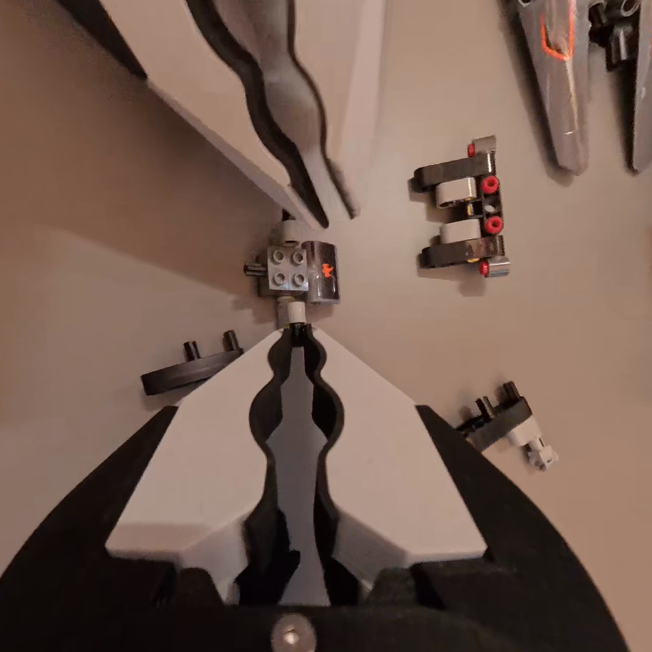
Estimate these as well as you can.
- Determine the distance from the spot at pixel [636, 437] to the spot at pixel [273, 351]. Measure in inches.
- approx. 6.7 inches
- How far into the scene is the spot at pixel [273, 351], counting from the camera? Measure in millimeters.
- approx. 115 millimeters
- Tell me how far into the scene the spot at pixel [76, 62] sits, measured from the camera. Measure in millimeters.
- approx. 167 millimeters
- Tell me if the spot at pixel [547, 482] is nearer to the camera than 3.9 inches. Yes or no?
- no
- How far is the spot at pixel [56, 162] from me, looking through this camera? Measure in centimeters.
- approx. 16.0 centimeters
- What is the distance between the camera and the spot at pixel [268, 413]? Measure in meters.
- approx. 0.099 meters
